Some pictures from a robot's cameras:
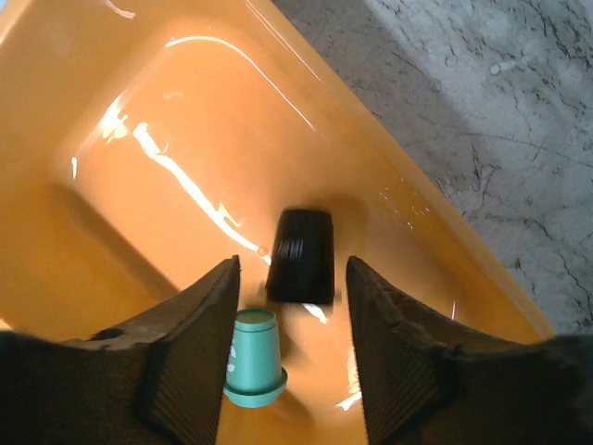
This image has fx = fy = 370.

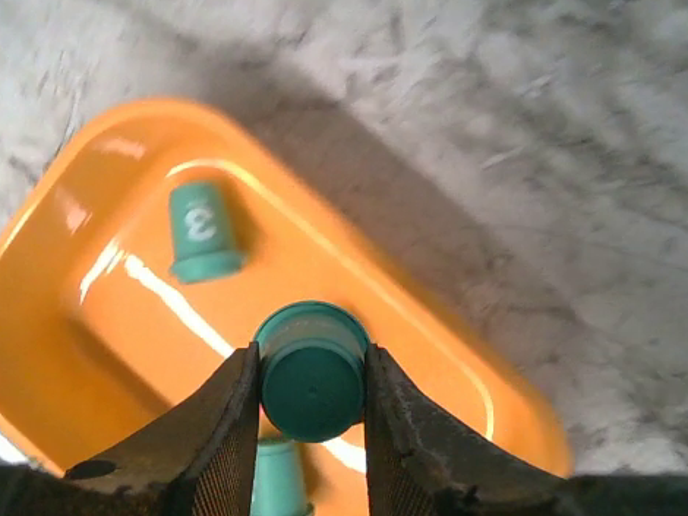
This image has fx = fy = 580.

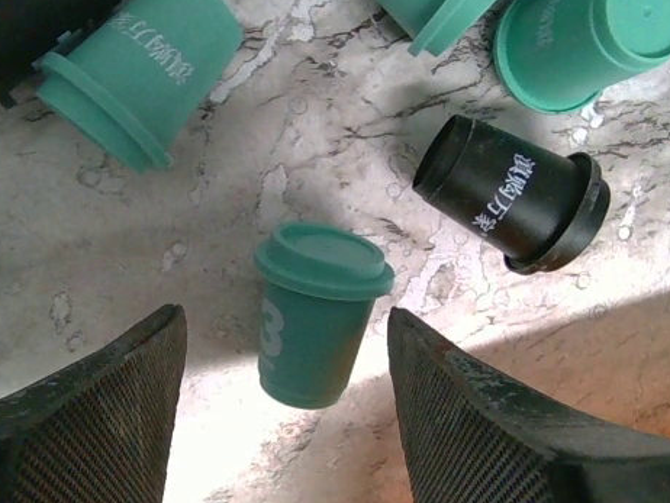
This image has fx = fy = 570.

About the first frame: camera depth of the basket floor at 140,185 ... 19 centimeters
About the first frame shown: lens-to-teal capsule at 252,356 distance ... 19 centimeters
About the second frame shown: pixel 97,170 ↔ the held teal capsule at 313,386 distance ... 16 centimeters
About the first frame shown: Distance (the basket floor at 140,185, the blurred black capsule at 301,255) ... 10 centimeters
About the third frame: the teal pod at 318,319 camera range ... 14 centimeters
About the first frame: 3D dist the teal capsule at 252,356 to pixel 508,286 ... 12 centimeters
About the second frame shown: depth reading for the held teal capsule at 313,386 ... 13 centimeters
